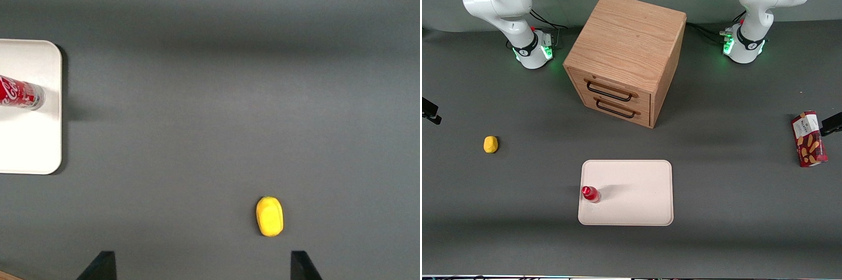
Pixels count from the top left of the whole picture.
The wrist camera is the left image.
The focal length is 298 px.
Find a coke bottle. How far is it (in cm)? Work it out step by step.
Pixel: (6, 92)
Edges: (3, 105), (7, 77)
Apparent size = √((7 - 3)² + (105 - 77)²) = 28 px
Real size ≈ 4.7 cm
Distance from the camera = focal length × real size / apparent size = 298 × 4.7 / 28 = 50.0 cm
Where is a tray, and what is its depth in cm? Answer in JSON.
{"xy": [14, 140], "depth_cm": 60.0}
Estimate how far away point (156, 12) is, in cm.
58.9
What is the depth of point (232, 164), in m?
0.61
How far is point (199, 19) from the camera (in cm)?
59.1
